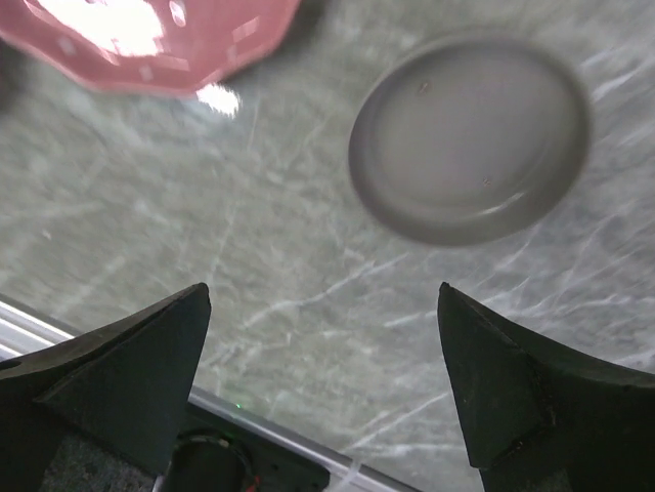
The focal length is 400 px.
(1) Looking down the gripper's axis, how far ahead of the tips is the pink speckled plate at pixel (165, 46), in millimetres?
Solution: 123 mm
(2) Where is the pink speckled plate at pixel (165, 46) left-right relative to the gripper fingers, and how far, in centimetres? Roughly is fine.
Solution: Left: 8 cm
